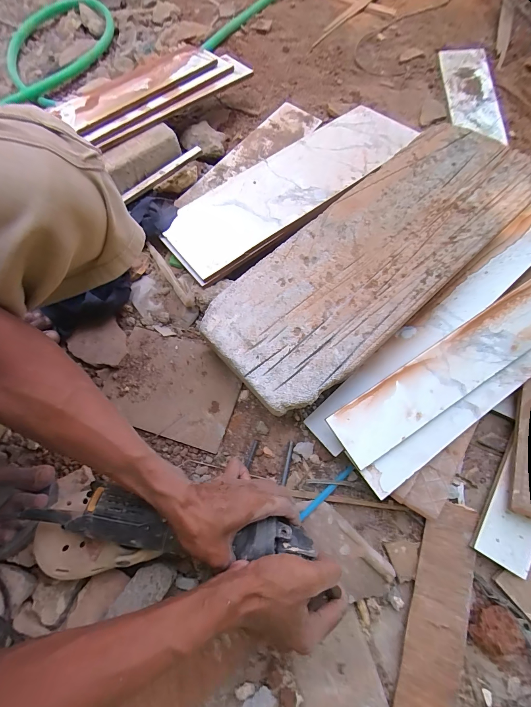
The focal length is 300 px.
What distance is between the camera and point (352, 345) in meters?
0.374

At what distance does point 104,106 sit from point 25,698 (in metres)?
0.744

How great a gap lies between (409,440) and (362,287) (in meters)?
0.202

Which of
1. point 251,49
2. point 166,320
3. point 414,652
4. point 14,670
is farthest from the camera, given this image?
point 251,49

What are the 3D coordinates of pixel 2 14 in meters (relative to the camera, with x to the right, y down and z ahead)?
(-0.717, -0.923, 0.816)

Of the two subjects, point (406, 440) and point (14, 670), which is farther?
point (406, 440)

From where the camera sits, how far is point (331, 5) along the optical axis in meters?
0.730

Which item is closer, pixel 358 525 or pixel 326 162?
pixel 358 525

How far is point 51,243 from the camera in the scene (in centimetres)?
23.4

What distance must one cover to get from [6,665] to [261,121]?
83.0cm

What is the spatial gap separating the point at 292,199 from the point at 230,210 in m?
0.107

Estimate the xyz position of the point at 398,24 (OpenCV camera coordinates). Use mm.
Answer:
(291, -723, 655)

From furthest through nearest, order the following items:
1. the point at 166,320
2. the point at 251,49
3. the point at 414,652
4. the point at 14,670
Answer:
1. the point at 251,49
2. the point at 166,320
3. the point at 414,652
4. the point at 14,670

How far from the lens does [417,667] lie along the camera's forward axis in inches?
13.47

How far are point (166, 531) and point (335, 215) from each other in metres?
0.454

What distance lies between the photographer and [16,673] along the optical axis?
204 mm

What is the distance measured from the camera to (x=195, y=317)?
1.633 feet

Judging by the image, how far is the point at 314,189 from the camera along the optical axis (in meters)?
0.516

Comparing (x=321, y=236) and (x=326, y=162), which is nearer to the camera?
(x=321, y=236)

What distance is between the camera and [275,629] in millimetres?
265

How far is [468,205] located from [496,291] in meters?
0.128

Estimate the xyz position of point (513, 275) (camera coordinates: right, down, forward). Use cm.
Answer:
(34.0, -10.8, 41.0)

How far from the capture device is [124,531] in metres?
0.312
